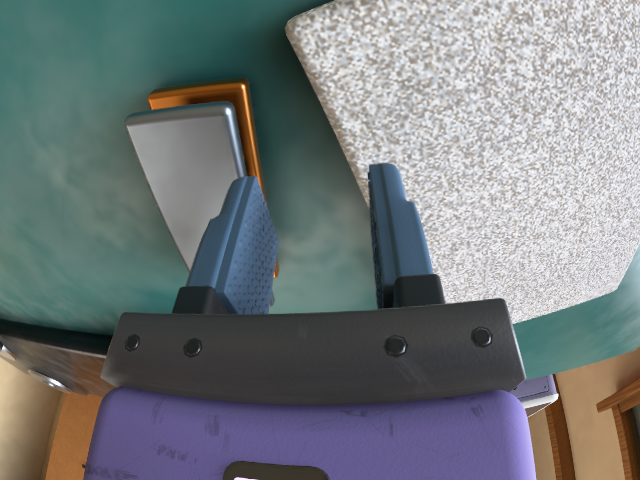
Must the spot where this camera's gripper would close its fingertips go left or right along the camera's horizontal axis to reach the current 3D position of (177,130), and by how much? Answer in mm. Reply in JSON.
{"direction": "left", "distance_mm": 56}

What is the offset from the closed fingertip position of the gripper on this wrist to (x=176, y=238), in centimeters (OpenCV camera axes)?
(-7.6, 1.2, 3.3)

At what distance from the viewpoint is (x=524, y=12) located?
3.59 inches

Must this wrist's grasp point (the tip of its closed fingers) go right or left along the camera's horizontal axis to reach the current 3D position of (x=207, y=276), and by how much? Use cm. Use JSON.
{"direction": "left", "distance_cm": 3.1}

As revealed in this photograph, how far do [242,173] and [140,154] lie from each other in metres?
0.05

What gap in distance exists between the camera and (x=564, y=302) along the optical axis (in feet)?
0.81

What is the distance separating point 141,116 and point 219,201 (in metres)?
0.05

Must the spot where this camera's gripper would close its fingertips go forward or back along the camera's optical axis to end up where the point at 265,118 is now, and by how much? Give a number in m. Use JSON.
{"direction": "forward", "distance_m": 0.019}

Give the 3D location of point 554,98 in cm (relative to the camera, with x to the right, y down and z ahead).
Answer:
(10.9, -6.6, 11.7)

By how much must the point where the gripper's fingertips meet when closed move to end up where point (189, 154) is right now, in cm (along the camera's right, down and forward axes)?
(-5.3, -2.2, -0.5)

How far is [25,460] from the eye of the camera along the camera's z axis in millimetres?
2762

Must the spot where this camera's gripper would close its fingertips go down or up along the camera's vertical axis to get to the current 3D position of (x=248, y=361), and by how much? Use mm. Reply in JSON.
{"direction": "down", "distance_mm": 38}

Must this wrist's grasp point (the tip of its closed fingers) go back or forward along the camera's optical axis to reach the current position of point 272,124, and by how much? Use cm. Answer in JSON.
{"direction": "forward", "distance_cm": 2.1}

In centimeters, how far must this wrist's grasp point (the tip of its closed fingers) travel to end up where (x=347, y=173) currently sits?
5.0

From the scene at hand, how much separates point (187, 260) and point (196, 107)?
95 mm

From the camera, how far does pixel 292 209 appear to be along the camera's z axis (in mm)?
193

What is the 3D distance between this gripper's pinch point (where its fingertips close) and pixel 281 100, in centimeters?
5.5

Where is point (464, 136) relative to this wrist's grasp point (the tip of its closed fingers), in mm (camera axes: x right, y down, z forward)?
(68, -35, 8)

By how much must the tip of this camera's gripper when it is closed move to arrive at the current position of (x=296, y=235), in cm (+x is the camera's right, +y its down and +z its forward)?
(-1.4, 1.0, 7.9)

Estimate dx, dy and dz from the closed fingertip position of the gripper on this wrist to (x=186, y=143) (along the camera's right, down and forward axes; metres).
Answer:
(-0.053, -0.026, -0.009)
